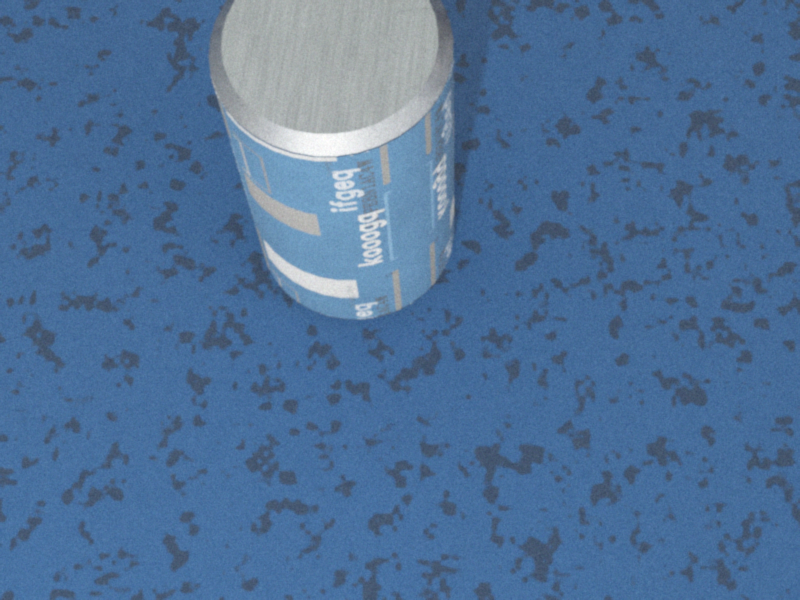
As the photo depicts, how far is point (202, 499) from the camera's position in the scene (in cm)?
45.8

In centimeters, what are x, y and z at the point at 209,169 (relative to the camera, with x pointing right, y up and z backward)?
(-6.7, 4.6, -50.4)

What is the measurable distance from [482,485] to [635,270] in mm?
92

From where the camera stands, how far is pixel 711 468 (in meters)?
0.456

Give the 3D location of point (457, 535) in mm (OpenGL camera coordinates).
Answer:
(18, -74, -450)

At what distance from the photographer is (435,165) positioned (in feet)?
1.335

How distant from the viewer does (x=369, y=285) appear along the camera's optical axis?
1.477 ft

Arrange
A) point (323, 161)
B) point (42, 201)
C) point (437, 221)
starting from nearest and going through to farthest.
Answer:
point (323, 161), point (437, 221), point (42, 201)

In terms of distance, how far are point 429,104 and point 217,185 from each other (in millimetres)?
146

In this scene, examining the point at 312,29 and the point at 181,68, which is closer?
the point at 312,29

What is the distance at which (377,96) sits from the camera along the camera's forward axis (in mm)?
372

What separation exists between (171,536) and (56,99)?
0.170 meters

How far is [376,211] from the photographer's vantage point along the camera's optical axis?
1.328 feet

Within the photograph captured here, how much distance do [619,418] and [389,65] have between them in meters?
0.152

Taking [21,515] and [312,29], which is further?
[21,515]

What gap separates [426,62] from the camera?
0.376m

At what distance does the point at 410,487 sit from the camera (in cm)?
45.7

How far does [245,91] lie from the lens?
1.229 ft

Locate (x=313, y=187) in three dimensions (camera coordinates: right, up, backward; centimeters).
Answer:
(-2.4, 3.1, -38.8)

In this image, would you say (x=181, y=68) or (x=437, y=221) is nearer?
(x=437, y=221)

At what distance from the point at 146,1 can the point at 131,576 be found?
216 mm

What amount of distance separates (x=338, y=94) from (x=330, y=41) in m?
0.017

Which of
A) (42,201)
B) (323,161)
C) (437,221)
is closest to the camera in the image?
(323,161)
